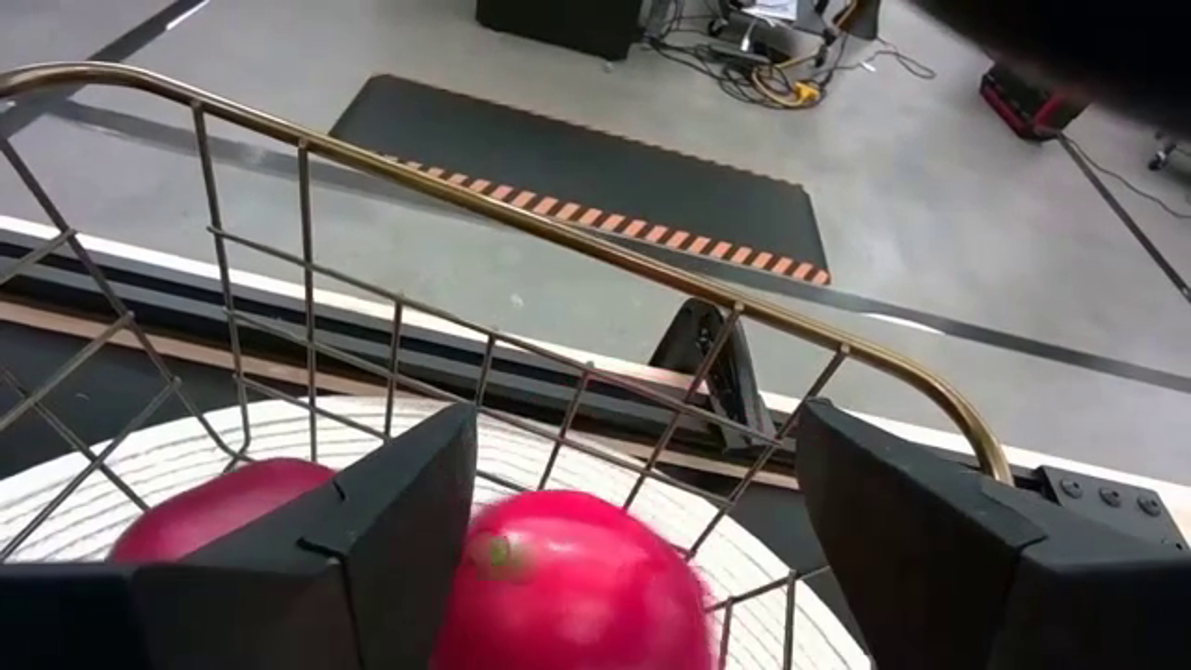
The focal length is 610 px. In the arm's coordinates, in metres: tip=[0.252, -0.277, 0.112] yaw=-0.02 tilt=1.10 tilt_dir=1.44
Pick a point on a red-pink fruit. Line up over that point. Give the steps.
Red-pink fruit: pixel (209, 510)
Where the gripper would land: (548, 629)
Error right in the image ≈ -0.086 m
Error up in the image ≈ -0.001 m
Image right, in the arm's axes = (cos(yaw), sin(yaw)) = (cos(-0.02), sin(-0.02)) = (1.000, -0.020)
Image up, in the arm's axes = (-sin(yaw), cos(yaw)) = (0.020, 1.000)
Move = error right · image right + error up · image up = -0.086 · (1.000, -0.020) + (-0.001) · (0.020, 1.000) = (-0.086, 0.001) m
New position = tip + move = (0.252, -0.277) + (-0.086, 0.001) = (0.166, -0.276) m
Distance to move = √((-0.086)² + 0.001²) = 0.086 m
Lined up before the move (within 0.02 m)? 0.086 ≥ 0.02, so no
